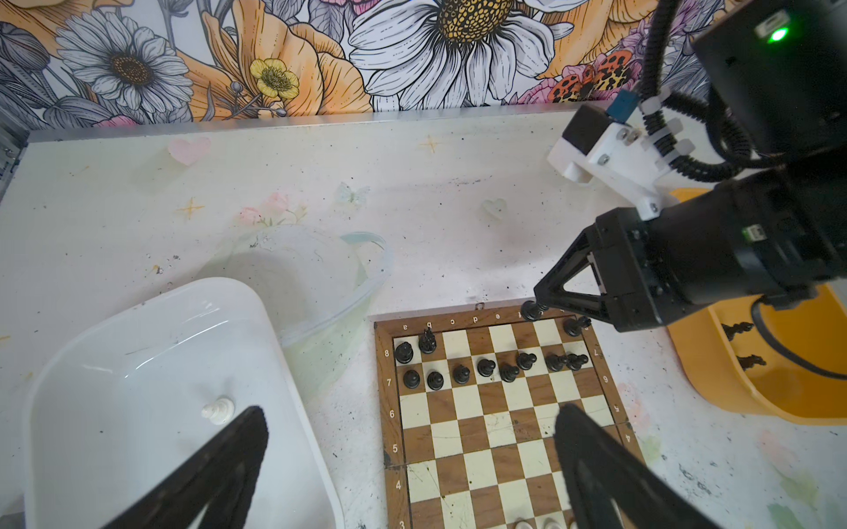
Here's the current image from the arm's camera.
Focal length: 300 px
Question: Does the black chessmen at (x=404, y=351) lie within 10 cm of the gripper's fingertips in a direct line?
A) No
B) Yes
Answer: A

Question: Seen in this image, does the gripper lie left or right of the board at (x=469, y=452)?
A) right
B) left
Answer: B

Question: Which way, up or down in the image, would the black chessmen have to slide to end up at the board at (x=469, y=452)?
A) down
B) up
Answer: A

